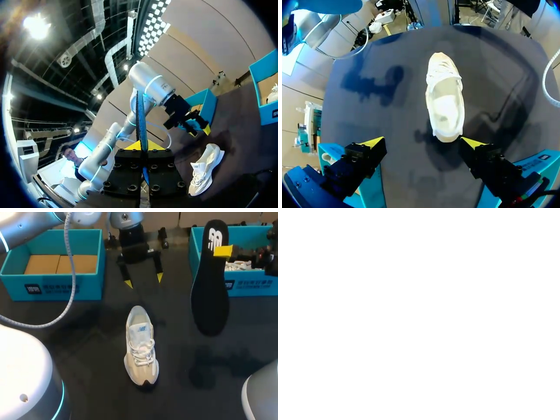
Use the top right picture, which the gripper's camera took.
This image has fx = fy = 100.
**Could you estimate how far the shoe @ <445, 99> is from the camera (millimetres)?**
297

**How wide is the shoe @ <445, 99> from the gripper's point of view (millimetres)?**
88

